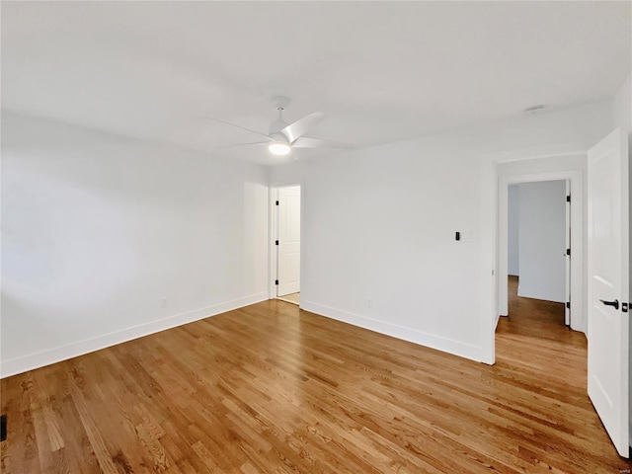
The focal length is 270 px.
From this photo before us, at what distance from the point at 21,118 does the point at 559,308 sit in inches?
306

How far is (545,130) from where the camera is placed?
8.33 feet

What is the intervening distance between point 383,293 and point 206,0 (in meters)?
3.36

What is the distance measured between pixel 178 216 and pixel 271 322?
2.02 m

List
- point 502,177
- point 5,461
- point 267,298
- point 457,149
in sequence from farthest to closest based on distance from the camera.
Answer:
1. point 267,298
2. point 502,177
3. point 457,149
4. point 5,461

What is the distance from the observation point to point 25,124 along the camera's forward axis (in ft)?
8.88

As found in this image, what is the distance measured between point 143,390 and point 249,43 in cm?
285

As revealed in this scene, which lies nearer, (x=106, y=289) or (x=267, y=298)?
(x=106, y=289)

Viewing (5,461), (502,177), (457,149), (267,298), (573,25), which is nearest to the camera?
(573,25)

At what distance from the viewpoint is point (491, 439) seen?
72.7 inches

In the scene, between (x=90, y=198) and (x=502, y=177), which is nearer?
(x=90, y=198)

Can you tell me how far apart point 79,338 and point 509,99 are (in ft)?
16.0

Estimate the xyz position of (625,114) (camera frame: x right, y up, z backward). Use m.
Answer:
(2.21, 0.88, -1.96)

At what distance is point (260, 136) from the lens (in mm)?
3283

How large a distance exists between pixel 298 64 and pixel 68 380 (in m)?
3.42

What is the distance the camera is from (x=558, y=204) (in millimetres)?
5059

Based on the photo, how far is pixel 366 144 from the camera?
359 centimetres

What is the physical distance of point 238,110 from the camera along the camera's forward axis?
2.47 m

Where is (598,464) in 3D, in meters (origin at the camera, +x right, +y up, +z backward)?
(1.71, -1.38, -1.66)

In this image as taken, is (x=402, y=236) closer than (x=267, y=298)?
Yes

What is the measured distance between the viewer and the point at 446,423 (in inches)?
79.2

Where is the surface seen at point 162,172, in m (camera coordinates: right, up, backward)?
(-2.07, 0.87, -3.70)

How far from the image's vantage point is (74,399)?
231 centimetres
